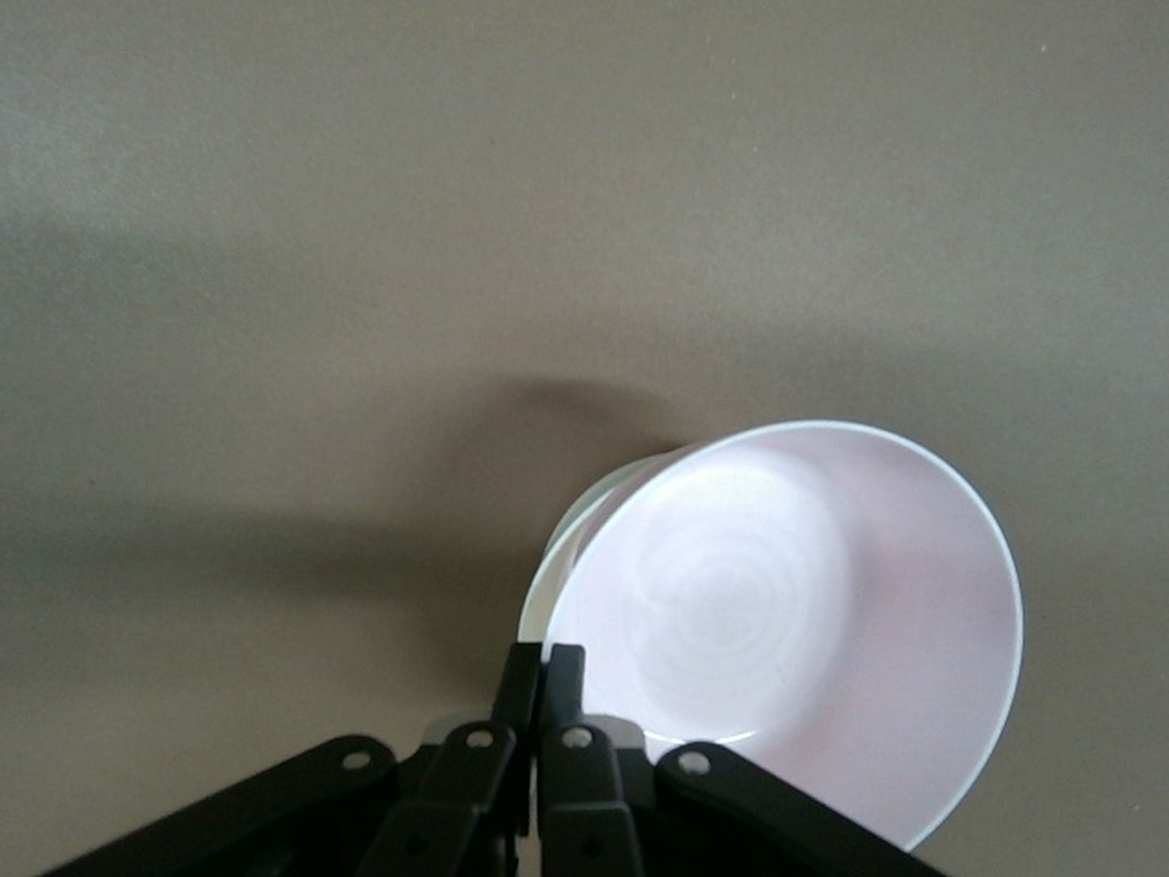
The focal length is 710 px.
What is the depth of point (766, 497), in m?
0.205
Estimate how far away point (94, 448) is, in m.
0.210
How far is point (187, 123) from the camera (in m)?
0.197
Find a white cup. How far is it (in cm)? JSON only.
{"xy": [786, 592], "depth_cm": 21.1}
